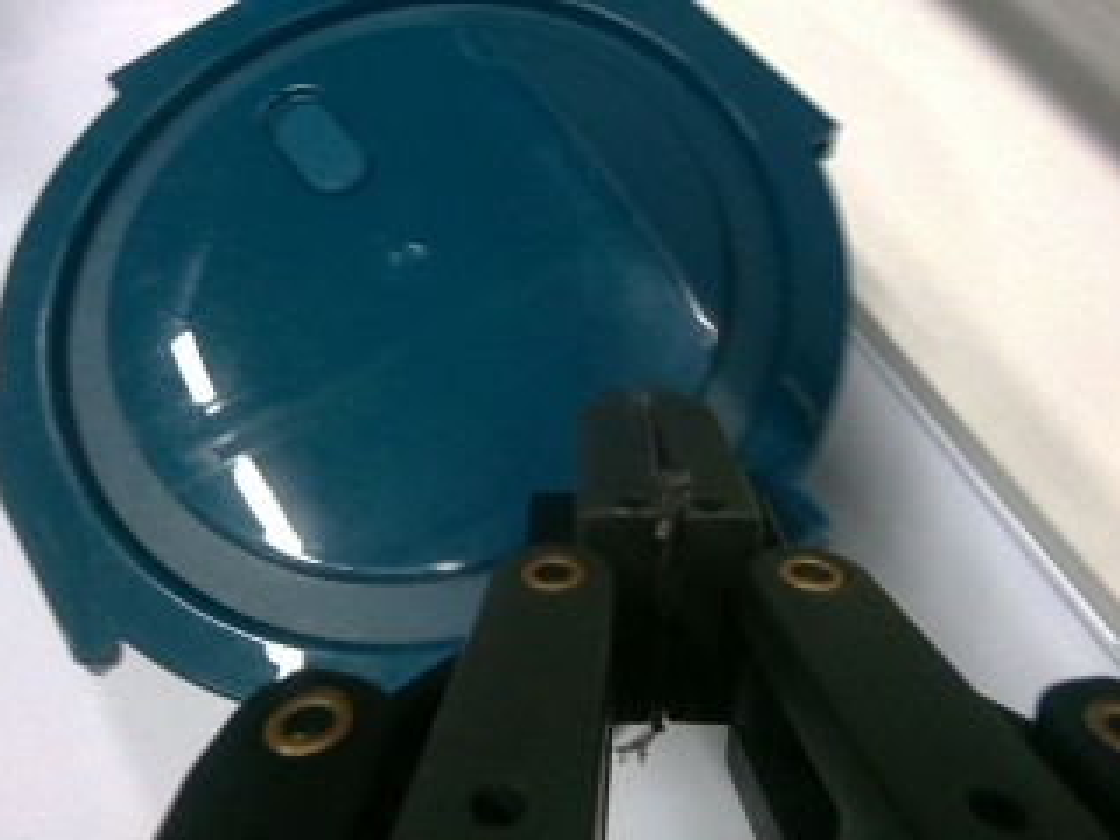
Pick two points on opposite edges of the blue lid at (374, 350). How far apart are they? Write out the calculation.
Real size ≈ 13.1 cm
Edge pixels: (1, 350), (838, 350)
Apparent size = 838 - 1 = 837 px
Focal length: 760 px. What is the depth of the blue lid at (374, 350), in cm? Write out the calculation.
Depth = focal length · real size / apparent size = 760 · 13.1 / 837 = 11.9 cm
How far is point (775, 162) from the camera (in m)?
0.126
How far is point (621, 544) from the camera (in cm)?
7.8
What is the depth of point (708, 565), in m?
0.077
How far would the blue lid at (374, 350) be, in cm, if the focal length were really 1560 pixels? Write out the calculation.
Depth = focal length · real size / apparent size = 1560 · 13.1 / 837 = 24.4 cm
